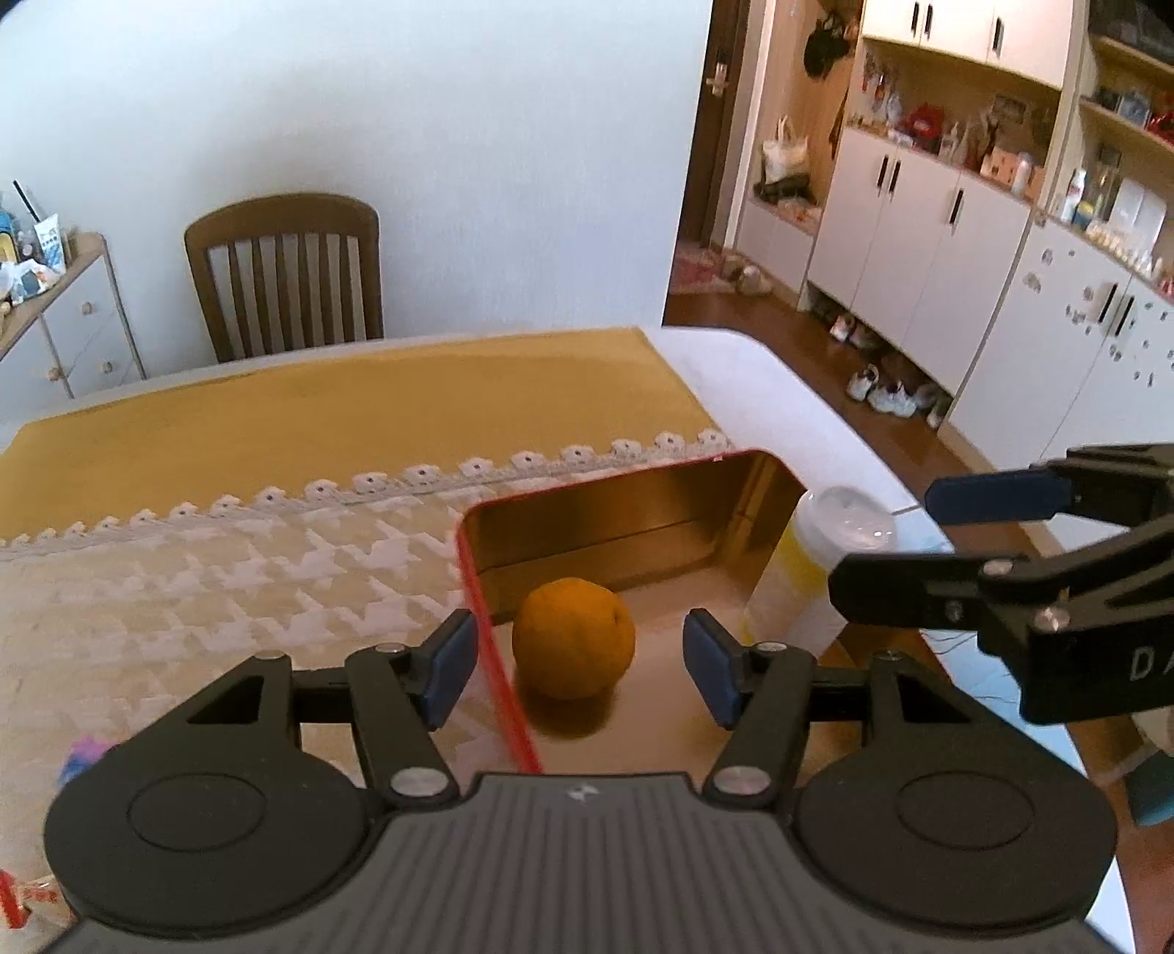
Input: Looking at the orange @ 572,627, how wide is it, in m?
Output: 0.052 metres.
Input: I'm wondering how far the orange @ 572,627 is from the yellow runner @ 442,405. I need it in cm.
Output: 24.4 centimetres.
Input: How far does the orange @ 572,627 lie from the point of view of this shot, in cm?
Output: 21.6 centimetres.
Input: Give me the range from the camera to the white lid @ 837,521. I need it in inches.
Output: 7.4 inches.
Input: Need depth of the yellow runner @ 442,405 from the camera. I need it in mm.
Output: 403 millimetres.
